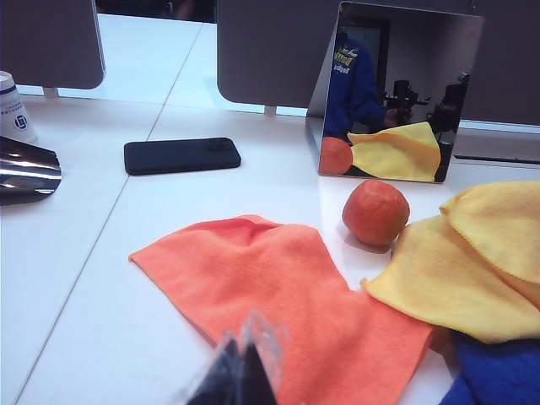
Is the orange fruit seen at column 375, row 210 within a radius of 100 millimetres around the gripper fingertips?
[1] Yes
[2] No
2
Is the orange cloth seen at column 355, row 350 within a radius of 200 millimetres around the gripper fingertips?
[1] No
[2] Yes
1
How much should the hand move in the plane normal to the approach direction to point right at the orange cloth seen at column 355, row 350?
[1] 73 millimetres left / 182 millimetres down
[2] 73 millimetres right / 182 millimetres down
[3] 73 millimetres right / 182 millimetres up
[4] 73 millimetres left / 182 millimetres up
2
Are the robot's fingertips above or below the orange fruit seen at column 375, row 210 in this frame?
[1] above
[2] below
2
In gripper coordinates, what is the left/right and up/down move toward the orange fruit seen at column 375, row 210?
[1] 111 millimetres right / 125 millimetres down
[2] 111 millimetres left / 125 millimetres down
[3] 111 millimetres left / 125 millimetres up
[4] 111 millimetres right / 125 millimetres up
1
